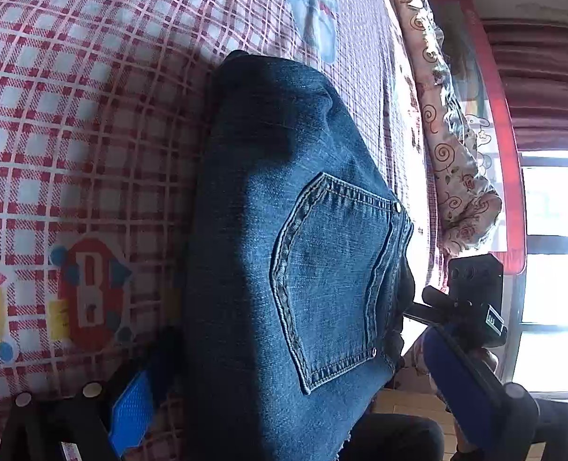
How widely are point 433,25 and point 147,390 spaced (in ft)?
3.929

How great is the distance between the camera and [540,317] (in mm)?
1432

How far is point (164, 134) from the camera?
0.105m

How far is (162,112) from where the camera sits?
103 mm

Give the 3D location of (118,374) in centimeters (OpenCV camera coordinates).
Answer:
(-5.4, 4.5, 7.4)

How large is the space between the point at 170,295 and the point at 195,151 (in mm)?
61

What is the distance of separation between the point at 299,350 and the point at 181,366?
49 mm

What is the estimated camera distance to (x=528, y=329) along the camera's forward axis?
1474 millimetres

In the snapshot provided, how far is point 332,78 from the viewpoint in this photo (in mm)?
239

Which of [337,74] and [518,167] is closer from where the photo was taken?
[337,74]

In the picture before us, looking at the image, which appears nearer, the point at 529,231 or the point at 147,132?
the point at 147,132

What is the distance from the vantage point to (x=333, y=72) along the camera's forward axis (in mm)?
240

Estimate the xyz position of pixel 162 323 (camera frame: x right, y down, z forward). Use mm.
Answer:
(-48, 36, 103)

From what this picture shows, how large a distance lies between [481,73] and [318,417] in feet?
5.698

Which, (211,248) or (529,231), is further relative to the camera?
(529,231)

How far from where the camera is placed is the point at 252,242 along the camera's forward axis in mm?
92

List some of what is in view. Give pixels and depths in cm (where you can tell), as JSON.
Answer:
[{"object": "floral quilt", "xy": [448, 137], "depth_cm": 61.2}, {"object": "folded blue jeans", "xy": [294, 272], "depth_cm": 11.6}, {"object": "pink plaid sheet", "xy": [44, 122]}]

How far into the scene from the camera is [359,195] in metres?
0.158
